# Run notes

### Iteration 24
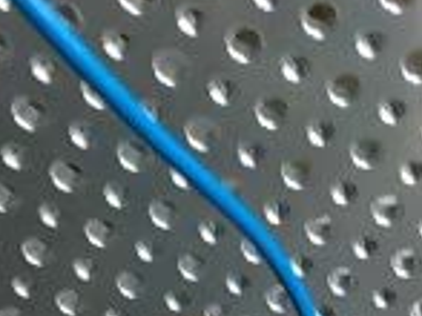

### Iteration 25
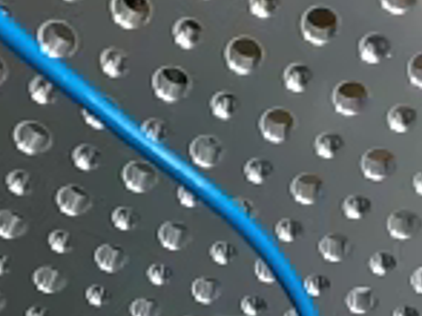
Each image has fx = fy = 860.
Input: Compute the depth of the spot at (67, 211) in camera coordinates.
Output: That's 243 millimetres.
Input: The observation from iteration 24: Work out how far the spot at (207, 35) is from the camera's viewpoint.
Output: About 223 millimetres.
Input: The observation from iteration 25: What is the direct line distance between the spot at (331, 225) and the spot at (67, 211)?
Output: Around 72 millimetres.
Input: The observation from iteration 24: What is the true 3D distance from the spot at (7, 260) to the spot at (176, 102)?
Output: My estimate is 74 millimetres.
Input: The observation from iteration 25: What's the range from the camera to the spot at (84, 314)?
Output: Depth: 259 millimetres.
